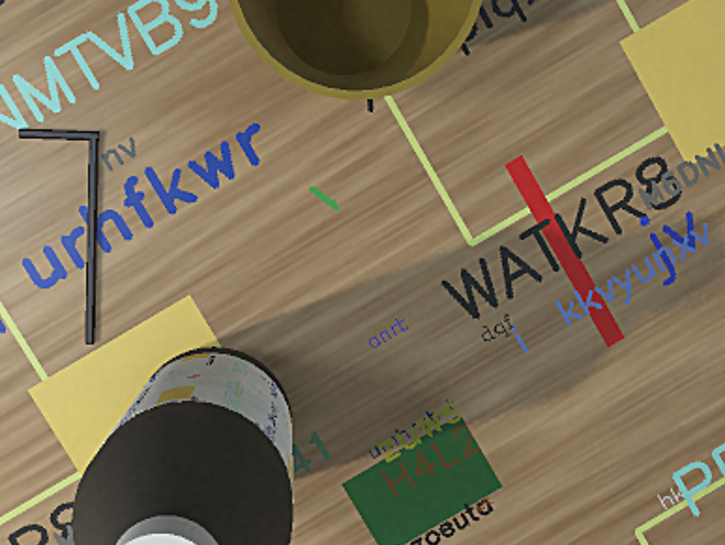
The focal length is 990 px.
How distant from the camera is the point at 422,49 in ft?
1.170

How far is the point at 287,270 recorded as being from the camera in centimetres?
40.7

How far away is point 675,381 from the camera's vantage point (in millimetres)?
423

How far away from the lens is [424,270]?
411 mm

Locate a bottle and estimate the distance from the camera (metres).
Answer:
[188,499], 0.265 metres

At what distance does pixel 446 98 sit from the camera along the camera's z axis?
0.405m

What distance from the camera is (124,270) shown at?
402 millimetres

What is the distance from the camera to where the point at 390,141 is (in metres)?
0.405

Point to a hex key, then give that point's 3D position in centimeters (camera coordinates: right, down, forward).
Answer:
[92,210], at (-10.9, -2.5, 39.5)
